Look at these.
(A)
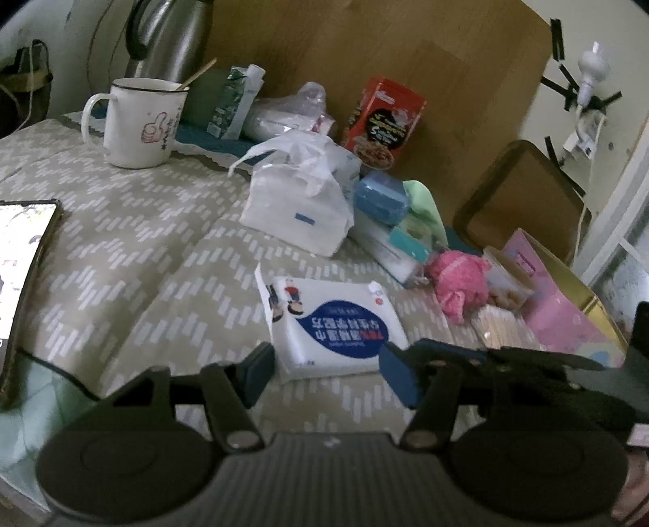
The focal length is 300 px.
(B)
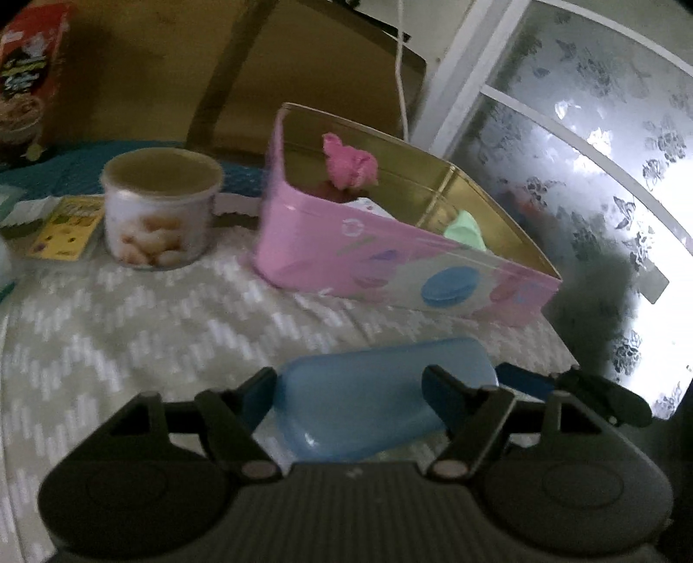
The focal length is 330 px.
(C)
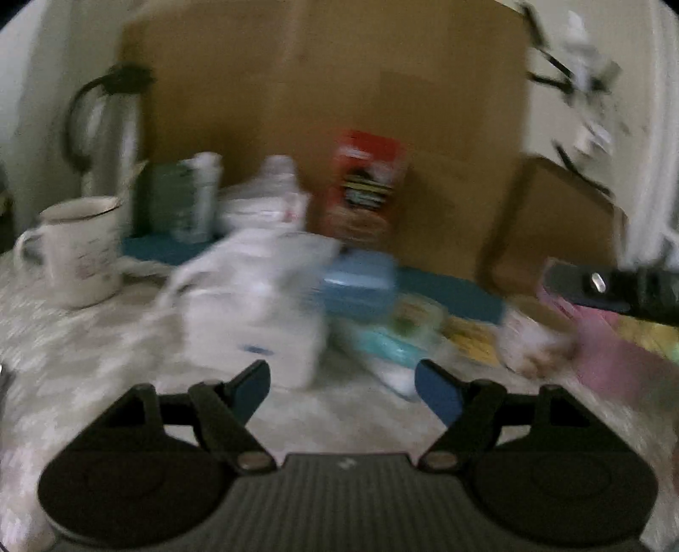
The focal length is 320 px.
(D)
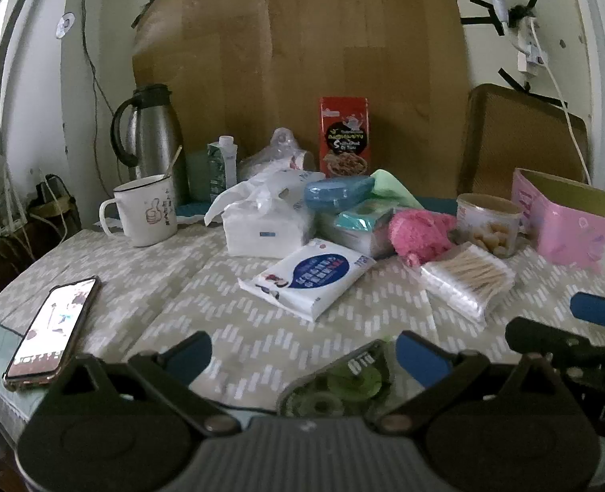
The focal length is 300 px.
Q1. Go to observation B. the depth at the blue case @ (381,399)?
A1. roughly 12.8 cm

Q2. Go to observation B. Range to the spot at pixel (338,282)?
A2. roughly 20.9 cm

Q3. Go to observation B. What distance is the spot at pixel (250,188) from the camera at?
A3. roughly 29.2 cm

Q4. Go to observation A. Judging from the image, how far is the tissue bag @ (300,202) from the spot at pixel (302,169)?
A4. roughly 2.5 cm

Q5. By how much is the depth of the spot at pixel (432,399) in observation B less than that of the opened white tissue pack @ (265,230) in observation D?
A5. 16.5 cm

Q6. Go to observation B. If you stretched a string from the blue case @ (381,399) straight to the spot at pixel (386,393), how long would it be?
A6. roughly 0.4 cm

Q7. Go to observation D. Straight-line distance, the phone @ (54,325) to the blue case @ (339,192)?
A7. roughly 29.7 cm

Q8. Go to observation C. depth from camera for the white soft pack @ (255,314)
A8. roughly 17.0 cm

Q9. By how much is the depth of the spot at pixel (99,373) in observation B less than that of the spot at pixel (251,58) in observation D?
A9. 40.2 cm

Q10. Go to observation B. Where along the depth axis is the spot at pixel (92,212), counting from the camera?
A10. roughly 16.6 cm

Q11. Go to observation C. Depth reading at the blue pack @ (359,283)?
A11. roughly 20.2 cm

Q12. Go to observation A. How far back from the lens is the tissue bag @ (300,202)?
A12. roughly 21.9 cm

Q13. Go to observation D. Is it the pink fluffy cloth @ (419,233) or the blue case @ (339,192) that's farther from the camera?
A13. the blue case

